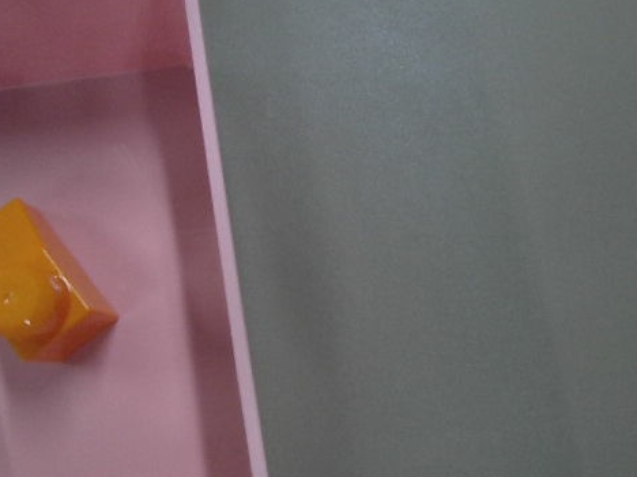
**distance camera the spot at pixel (628, 91)
Give it in inches. A rough figure will do. Tell me briefly.**
Estimated at 12 inches.

**The spot at pixel (587, 222) — depth (inches)? A rough figure will do. Tell me briefly.**
Roughly 12 inches from the viewpoint.

**Find the distance between the spot at pixel (561, 362) and the camera. Give it in inches. A rough figure will do. Tell me briefly.**
Looks like 11 inches.

